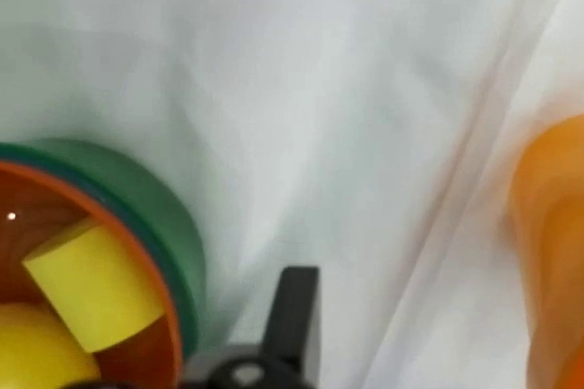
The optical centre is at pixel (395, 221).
<question>in camera coordinates (x right, y down, z forward), what is the position of the yellow chunk? use inches.</question>
<answer>(-3.6, 0.8, 9.6)</answer>
<question>Roughly where is the lemon relative to the camera, in inches? Use x right, y down, z forward for the axes and give x, y, z.</question>
<answer>(-4.9, 2.0, 10.2)</answer>
